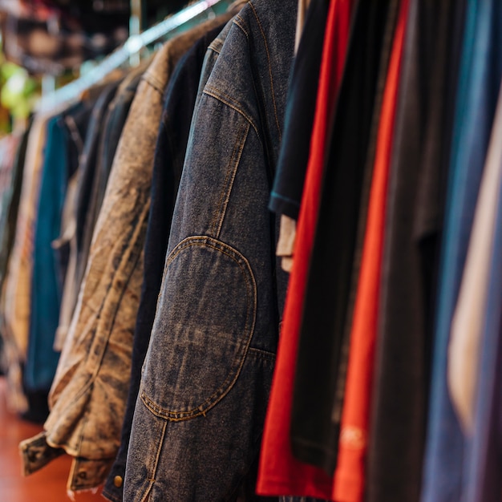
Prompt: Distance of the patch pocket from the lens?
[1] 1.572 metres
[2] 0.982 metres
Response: 2

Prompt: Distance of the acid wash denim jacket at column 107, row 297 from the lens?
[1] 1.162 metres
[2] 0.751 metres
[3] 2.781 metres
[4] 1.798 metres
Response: 1

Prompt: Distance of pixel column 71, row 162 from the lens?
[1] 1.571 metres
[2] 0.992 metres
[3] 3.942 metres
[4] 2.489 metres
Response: 1

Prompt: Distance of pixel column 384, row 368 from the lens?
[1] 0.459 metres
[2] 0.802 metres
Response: 2

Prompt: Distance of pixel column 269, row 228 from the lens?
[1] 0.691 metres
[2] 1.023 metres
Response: 2

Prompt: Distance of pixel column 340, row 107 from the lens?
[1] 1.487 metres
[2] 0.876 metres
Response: 2

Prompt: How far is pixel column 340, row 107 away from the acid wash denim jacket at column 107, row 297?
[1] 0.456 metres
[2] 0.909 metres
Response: 1

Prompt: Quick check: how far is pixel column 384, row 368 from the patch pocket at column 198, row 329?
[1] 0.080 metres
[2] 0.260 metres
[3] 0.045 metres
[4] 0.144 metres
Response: 2

